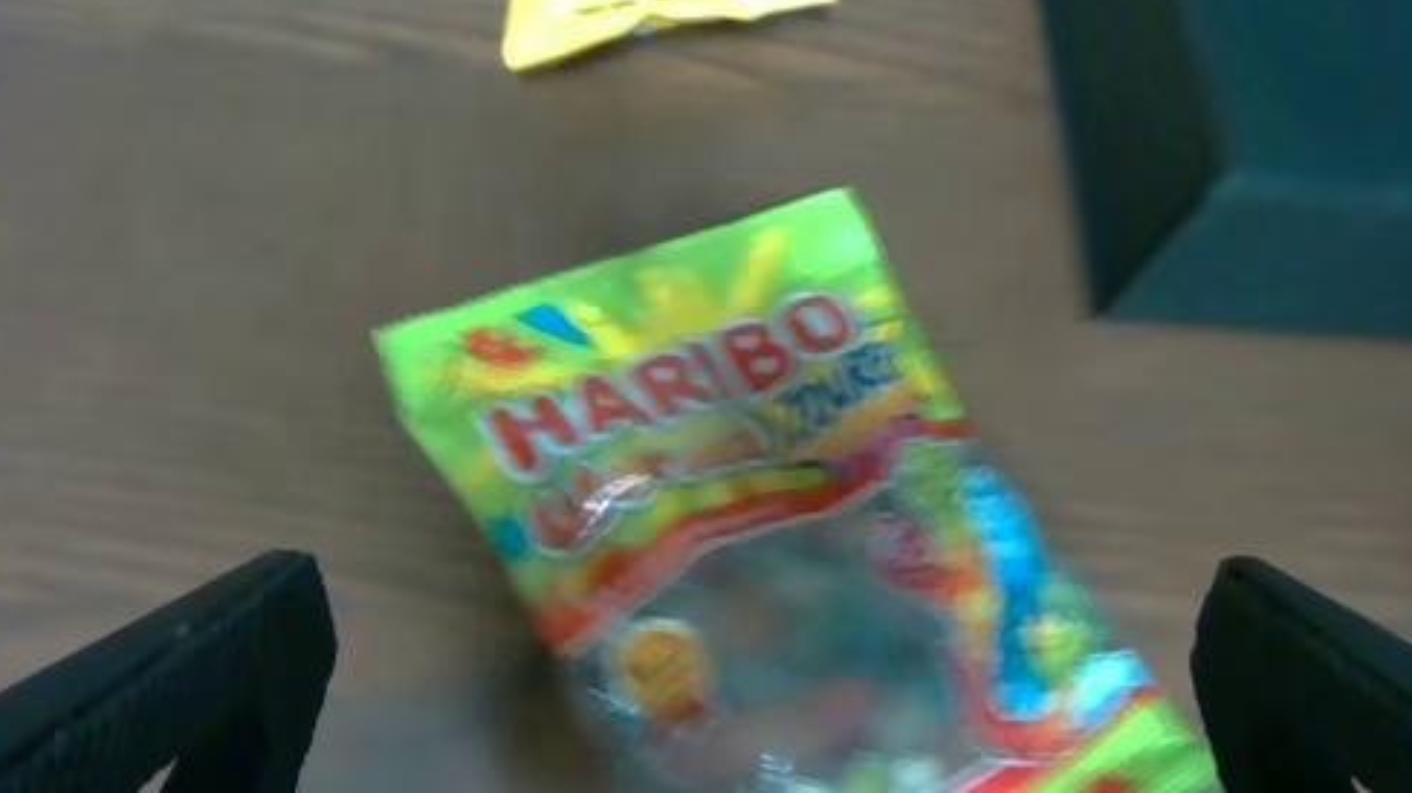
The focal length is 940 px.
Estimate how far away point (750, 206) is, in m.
0.30
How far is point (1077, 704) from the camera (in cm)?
21.7
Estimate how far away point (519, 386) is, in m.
0.24
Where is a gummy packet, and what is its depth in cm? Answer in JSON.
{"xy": [823, 629], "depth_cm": 21.5}
